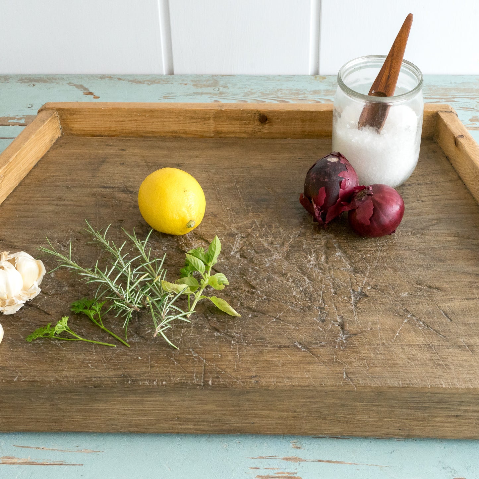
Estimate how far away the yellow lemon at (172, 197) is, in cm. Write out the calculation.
Edge pixels: (138, 201), (205, 201)
Physical size across the view ≈ 8.4 cm
Size in pixels = 205 − 138 = 67 px
Focal length ≈ 490 px
Depth = focal length × physical size / size in pixels = 490 × 8.4 / 67 = 61.4 cm
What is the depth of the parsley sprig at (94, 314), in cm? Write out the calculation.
Edge pixels: (71, 307), (129, 345)
Physical size across the view ≈ 7.6 cm
Size in pixels = √((129 − 71)² + (345 − 307)²) = 69 px
Depth = focal length × physical size / size in pixels = 490 × 7.6 / 69 = 54.0 cm
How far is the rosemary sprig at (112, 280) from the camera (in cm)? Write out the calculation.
Edge pixels: (69, 241), (174, 347)
Physical size across the view ≈ 16.7 cm
Size in pixels = √((174 − 69)² + (347 − 241)²) = 149 px
Depth = focal length × physical size / size in pixels = 490 × 16.7 / 149 = 54.9 cm
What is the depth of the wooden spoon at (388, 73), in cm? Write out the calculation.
Edge pixels: (412, 14), (369, 126)
Physical size across the view ≈ 15.8 cm
Size in pixels = √((412 − 369)² + (126 − 14)²) = 120 px
Depth = focal length × physical size / size in pixels = 490 × 15.8 / 120 = 64.5 cm
